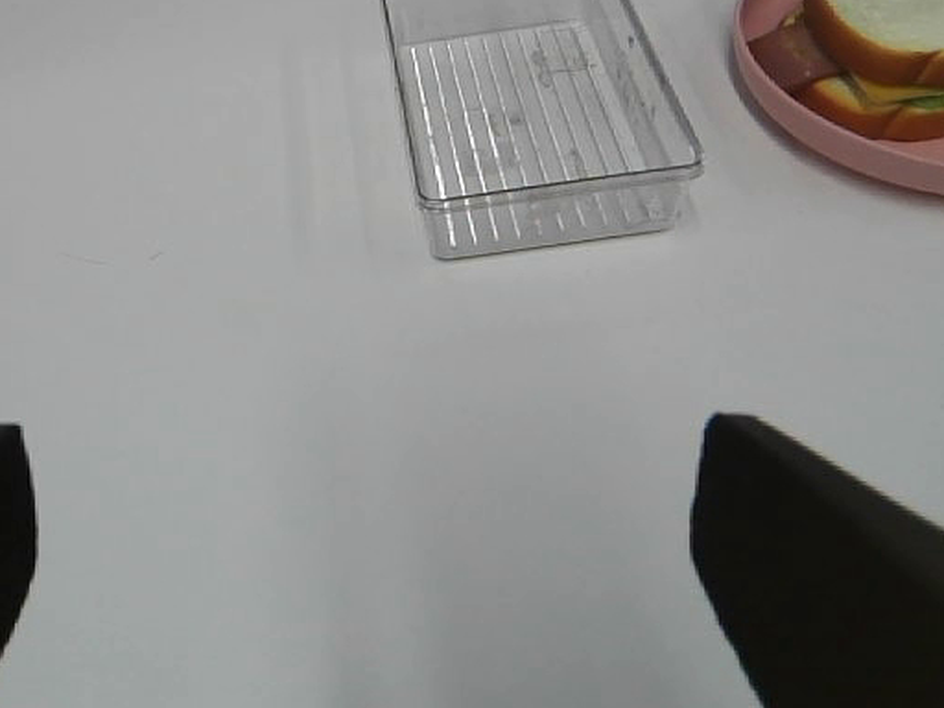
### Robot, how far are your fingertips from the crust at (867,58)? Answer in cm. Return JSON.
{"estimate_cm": 43.4}

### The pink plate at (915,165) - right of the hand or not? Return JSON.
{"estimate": true}

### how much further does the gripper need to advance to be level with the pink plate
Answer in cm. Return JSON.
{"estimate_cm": 30.6}

